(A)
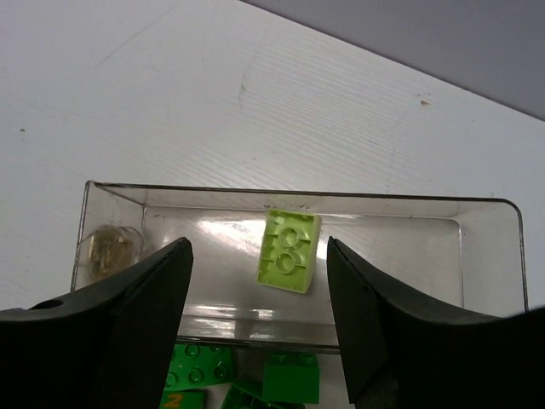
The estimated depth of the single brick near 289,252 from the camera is 20.4 centimetres.
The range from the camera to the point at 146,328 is 9.8 centimetres.
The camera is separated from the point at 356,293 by 10.0 centimetres.
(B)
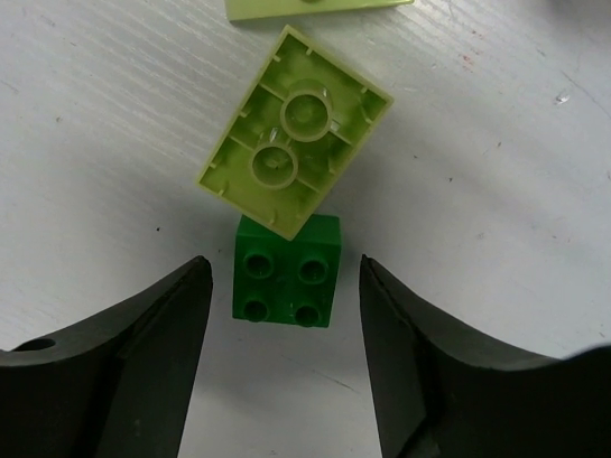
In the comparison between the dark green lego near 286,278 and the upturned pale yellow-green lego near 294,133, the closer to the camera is the upturned pale yellow-green lego.
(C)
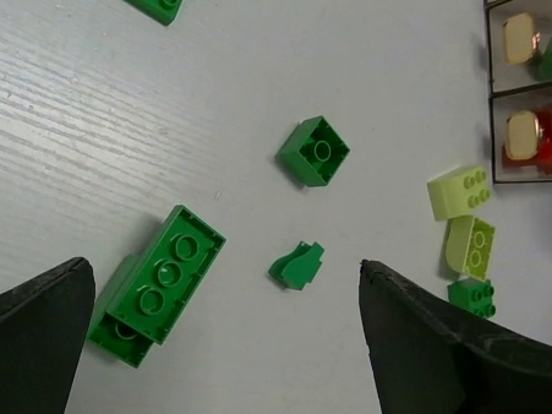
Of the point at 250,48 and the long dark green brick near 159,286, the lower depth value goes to the long dark green brick near 159,286.
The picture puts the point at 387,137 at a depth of 36.9 centimetres.
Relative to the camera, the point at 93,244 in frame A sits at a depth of 18.0 centimetres.
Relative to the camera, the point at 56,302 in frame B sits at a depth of 16.5 centimetres.
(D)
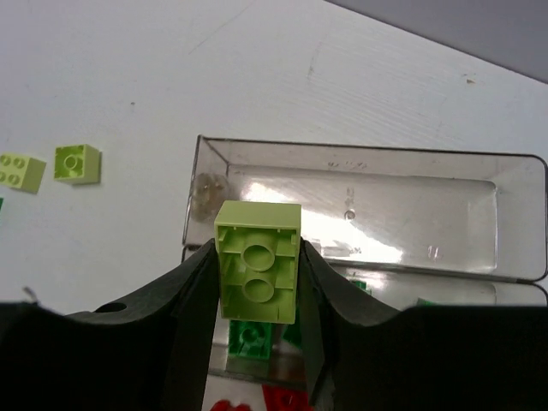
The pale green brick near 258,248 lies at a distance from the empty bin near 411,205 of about 18.2 centimetres.
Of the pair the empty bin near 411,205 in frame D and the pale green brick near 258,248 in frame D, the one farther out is the empty bin.
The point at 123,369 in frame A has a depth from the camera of 8.4 centimetres.
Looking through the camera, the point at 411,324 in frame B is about 8.9 centimetres away.
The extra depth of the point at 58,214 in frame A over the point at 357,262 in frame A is 13.0 centimetres.
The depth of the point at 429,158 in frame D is 22.7 centimetres.
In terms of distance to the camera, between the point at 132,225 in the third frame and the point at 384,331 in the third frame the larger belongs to the point at 132,225 in the third frame.
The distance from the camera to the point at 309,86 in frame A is 24.7 centimetres.
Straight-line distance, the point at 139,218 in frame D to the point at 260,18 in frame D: 22.0 centimetres.
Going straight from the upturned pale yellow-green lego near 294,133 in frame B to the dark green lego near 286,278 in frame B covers 4.5 centimetres.
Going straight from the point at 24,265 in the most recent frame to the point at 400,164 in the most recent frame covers 35.0 centimetres.
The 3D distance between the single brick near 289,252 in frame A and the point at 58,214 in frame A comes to 17.4 centimetres.
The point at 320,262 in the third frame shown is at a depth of 31.1 centimetres.
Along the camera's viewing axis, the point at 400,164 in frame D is 24.6 centimetres out.
